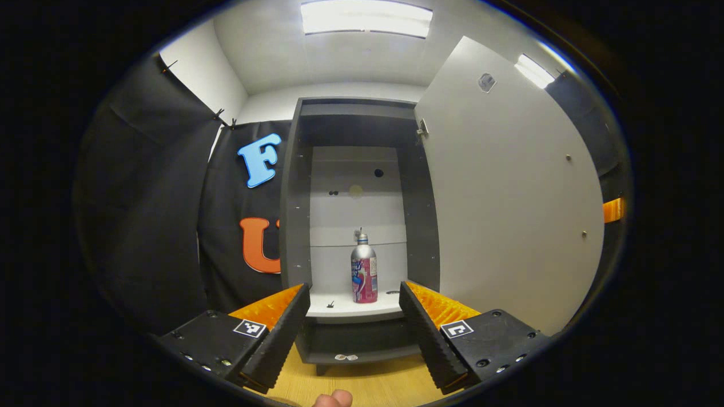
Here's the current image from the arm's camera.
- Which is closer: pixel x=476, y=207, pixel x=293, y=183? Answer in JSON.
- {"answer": "pixel x=476, y=207"}
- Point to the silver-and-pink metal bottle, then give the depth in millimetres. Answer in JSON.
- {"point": [364, 276], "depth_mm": 411}
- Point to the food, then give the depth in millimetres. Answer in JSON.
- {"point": null, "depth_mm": null}
